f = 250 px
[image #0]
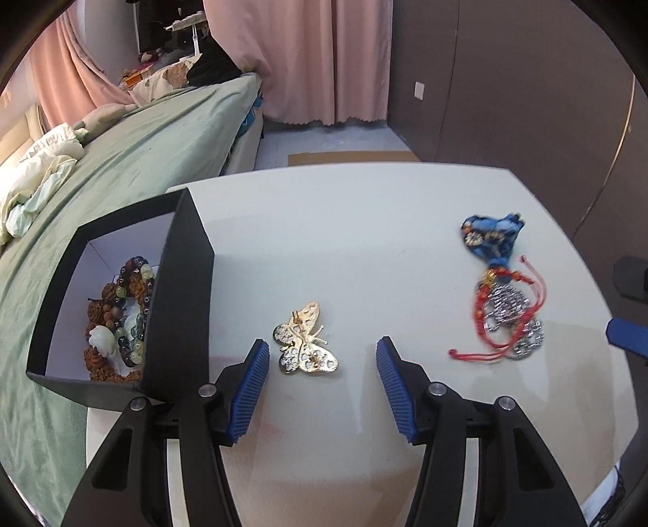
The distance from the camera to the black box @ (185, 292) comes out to 11 cm.
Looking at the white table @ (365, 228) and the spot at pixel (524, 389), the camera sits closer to the spot at pixel (524, 389).
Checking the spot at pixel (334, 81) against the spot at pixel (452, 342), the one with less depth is the spot at pixel (452, 342).
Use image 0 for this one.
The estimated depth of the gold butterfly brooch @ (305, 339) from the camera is 13 cm.
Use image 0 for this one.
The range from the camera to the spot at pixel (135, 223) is 13 cm.
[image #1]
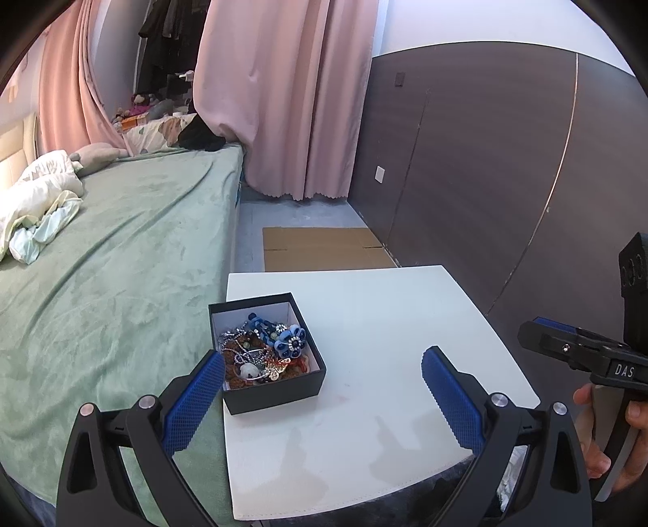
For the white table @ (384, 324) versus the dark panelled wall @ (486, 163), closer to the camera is the white table.
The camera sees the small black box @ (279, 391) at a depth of 22 cm.
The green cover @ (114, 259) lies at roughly 39 cm from the camera.
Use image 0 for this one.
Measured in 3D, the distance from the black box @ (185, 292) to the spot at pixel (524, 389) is 20 cm.
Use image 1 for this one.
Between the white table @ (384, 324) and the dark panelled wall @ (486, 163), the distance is 74 cm.
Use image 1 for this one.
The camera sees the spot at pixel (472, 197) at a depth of 77 cm.
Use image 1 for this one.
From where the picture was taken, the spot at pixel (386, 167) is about 132 cm away.
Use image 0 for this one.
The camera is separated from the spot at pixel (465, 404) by 6 cm.
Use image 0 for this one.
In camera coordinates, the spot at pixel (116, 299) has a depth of 12 cm.
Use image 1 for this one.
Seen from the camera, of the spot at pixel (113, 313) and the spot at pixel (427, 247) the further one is the spot at pixel (427, 247).
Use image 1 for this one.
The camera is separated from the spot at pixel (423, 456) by 21 cm.
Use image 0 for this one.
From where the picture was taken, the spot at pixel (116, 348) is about 11 cm away.
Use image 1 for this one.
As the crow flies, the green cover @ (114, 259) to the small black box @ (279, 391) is 46 cm.
